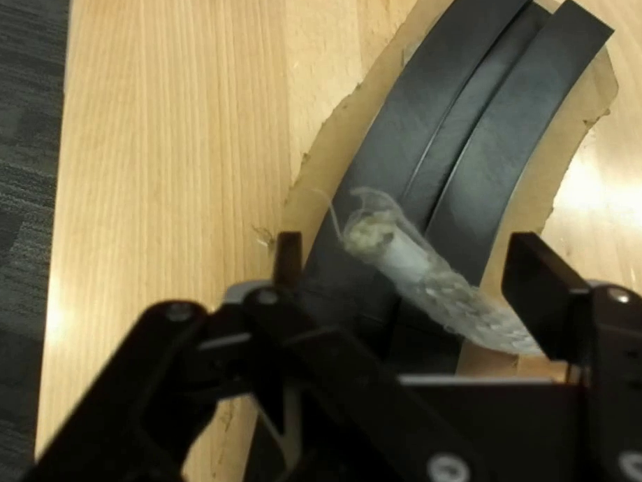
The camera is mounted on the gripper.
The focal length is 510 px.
Query: Tell me the distance from the camera to pixel <325, 225>. In cm, please.
Result: Along the camera's viewing axis, pixel <325, 225> is 19.4 centimetres out.
Query: Tell me the distance from the camera to pixel <49, 35>. In cm, please.
Result: Along the camera's viewing axis, pixel <49, 35> is 143.7 centimetres out.
Query: Tell me the distance from the camera to pixel <307, 37>. In cm, please.
Result: Along the camera's viewing axis, pixel <307, 37> is 31.3 centimetres out.
